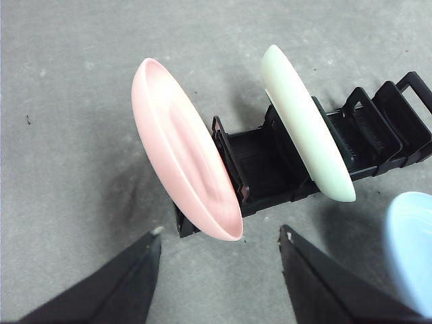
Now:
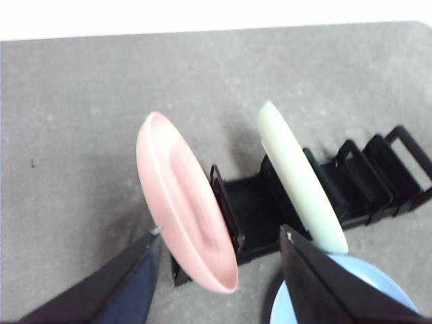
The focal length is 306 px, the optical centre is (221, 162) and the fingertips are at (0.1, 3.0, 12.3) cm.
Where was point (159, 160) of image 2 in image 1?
[158, 111]
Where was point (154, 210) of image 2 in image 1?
[156, 163]
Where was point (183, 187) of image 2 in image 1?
[184, 140]
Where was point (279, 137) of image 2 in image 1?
[284, 81]
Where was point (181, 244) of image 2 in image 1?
[186, 195]
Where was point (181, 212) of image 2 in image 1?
[184, 165]
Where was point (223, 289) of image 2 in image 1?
[229, 238]
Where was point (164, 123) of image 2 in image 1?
[160, 69]
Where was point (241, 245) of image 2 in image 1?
[246, 196]
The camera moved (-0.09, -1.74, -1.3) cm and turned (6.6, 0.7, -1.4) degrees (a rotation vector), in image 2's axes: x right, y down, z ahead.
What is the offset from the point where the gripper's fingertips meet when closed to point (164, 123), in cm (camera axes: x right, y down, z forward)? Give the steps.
Same point in image 1: (160, 69)
Lens distortion: small
With the camera's turn undone = (160, 69) rotated by (-6.6, -0.7, 1.4) degrees = (160, 105)
Parallax in y = 105 − 123 = -18 px
Pixels from centre = 105 − 162 = -57 px
Depth = (focal length × move down − pixels from centre × move ahead) / parallax = (306 × (-1.74) − (-57) × (-1.3)) / (-18) = (-532.44 − 74.1) / (-18) = -606.54 / (-18) = 33.7 cm
Right of the camera = (x − centre x) × depth / focal length = (164 − 221) × 33.7 / 306 = -6.3 cm
Down from the camera = (y − centre y) × depth / focal length = (123 − 162) × 33.7 / 306 = -4.3 cm
Offset = (right, down, depth) − fingertips = (-6.3, -4.3, 33.7) − (0.1, 3.0, 12.3) = (-6.4, -7.3, 21.4) cm
Between the fingers? no
